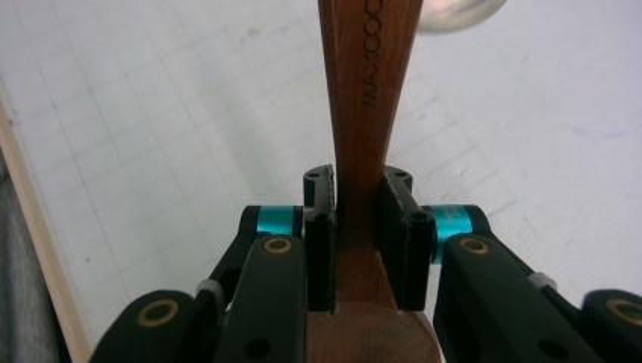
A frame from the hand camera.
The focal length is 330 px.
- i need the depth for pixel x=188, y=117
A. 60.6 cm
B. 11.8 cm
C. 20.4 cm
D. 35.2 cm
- C. 20.4 cm
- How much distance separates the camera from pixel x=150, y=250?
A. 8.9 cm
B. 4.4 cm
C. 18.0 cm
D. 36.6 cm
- C. 18.0 cm
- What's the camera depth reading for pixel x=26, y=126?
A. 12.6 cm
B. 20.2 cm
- B. 20.2 cm
